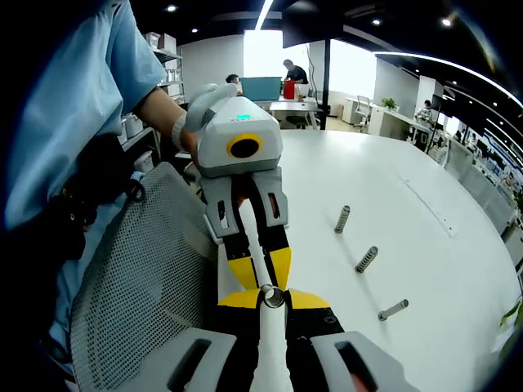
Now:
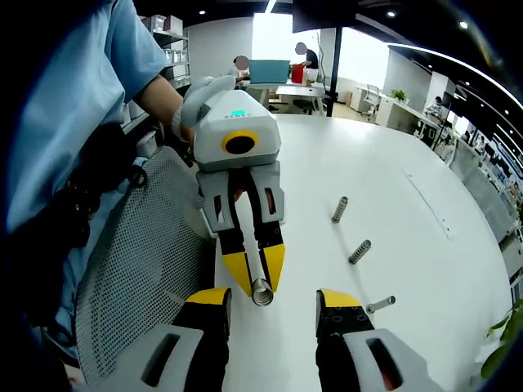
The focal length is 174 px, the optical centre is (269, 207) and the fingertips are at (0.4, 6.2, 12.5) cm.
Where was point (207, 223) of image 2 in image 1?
[211, 229]
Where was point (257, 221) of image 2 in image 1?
[261, 226]
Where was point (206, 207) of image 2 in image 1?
[210, 213]
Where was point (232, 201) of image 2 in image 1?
[236, 206]
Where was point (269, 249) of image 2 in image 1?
[275, 253]
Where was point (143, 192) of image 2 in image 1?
[141, 207]
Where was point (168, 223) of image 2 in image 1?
[167, 240]
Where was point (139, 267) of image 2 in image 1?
[138, 285]
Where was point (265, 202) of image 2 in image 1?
[268, 207]
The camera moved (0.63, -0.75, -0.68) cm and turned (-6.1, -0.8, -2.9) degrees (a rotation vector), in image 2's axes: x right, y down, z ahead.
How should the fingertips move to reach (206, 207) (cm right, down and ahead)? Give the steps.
Match in image 1: (210, 213)
Lens distortion: too large to triangulate
Depth by eye: about 15.5 cm
Right of the camera: about -5.9 cm
Down from the camera: about 0.0 cm
From the fingertips = (right, down, depth) - fingertips = (-5.9, 0.0, 15.5) - (0.4, 6.2, 12.5) = (-6.3, -6.2, 3.0) cm
Would the fingertips close on that exact spot? no
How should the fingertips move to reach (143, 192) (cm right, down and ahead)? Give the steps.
Match in image 1: (141, 207)
Lens distortion: too large to triangulate
Depth by eye: about 20.2 cm
Right of the camera: about -18.1 cm
Down from the camera: about -2.2 cm
From the fingertips = (right, down, depth) - fingertips = (-18.1, -2.2, 20.2) - (0.4, 6.2, 12.5) = (-18.5, -8.4, 7.7) cm
Would the fingertips close on that exact spot? no
